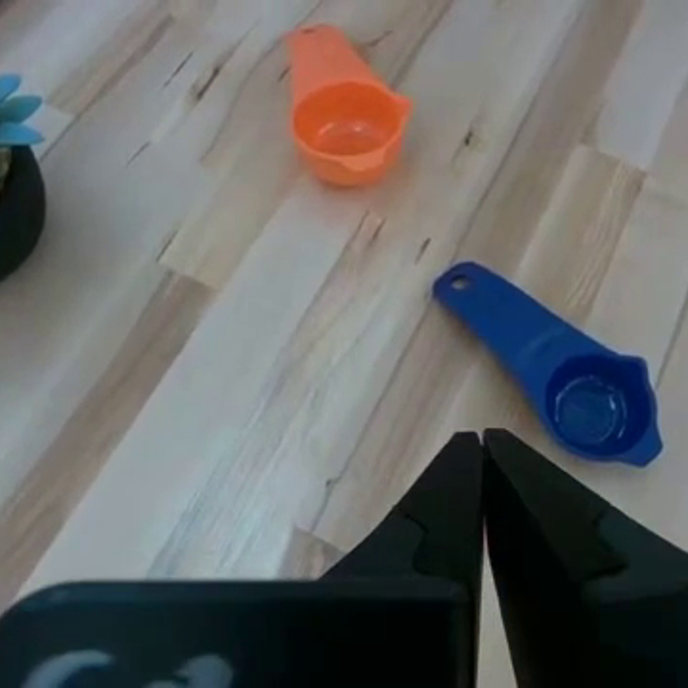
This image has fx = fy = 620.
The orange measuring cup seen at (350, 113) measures 0.064 metres across.
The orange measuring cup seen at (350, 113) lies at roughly 0.345 metres from the camera.
